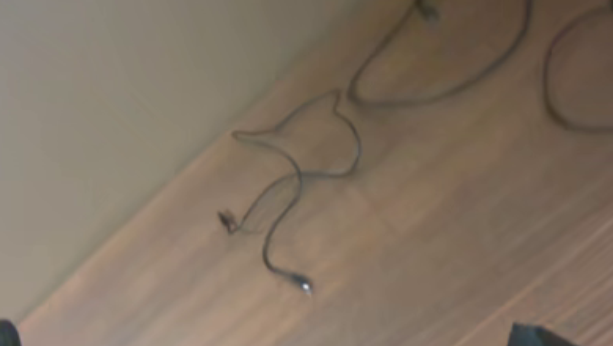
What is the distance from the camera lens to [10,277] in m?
0.817

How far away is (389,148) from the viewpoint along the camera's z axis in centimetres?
58.9

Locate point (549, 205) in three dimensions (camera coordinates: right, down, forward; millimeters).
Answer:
(205, 27, 448)

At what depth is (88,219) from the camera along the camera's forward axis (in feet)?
2.694

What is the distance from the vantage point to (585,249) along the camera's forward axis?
41.1cm

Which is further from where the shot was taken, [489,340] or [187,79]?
[187,79]

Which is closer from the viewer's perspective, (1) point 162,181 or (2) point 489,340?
(2) point 489,340

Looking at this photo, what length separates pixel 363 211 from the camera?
0.558 metres

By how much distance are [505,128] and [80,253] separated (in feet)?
2.279

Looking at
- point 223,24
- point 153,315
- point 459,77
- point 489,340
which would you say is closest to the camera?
point 489,340

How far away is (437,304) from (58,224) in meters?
0.625

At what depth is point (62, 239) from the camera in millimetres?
820

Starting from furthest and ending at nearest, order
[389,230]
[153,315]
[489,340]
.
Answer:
[153,315]
[389,230]
[489,340]

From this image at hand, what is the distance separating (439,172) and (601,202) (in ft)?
0.489

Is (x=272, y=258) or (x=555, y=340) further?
(x=272, y=258)

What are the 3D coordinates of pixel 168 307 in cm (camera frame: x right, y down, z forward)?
(-17.8, 17.3, 65.0)

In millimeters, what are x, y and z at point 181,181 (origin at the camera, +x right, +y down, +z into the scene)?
(-201, 14, 807)

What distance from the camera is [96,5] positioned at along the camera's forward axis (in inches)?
26.01

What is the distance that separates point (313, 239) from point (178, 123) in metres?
0.341

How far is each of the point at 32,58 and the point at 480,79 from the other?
1.881 ft

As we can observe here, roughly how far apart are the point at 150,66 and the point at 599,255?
1.972 ft

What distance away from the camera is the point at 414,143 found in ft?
1.882

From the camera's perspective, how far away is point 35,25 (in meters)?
0.643
